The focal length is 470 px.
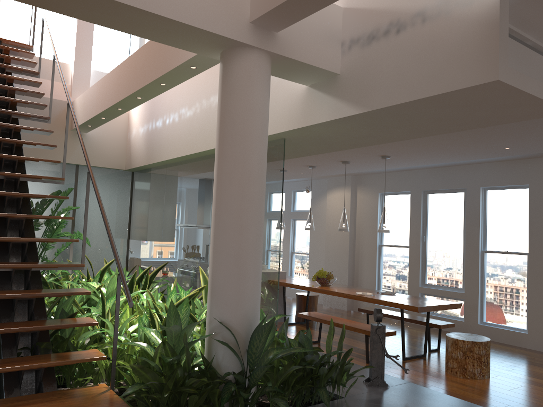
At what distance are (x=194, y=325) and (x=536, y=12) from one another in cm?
255

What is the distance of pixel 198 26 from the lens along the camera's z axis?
2.60 m

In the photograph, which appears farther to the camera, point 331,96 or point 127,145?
point 127,145

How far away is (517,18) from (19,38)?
709cm

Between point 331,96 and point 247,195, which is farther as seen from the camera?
point 331,96

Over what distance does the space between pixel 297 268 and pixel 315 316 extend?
472 cm

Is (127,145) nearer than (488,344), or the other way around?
(488,344)

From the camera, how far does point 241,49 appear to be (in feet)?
9.33

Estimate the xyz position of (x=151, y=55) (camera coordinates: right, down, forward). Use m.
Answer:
(-1.03, -1.27, 4.06)

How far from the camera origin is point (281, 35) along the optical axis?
295 centimetres

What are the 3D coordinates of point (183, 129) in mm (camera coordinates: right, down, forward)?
(-981, -828, 5224)

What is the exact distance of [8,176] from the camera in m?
3.74

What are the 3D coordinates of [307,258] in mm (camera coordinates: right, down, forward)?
(814, 1248, 10694)

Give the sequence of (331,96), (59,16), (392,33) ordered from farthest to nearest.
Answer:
(59,16)
(331,96)
(392,33)

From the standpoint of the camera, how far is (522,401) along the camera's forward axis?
4.37 m

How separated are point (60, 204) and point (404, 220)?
593 centimetres

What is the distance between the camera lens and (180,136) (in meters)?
5.28

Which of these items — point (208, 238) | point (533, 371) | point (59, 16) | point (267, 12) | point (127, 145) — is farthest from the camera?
point (59, 16)

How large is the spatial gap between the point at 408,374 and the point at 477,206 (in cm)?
343

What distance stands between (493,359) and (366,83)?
14.9 feet

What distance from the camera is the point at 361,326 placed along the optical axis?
5.71 m

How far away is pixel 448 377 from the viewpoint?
5071mm

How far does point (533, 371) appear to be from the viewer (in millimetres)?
5437
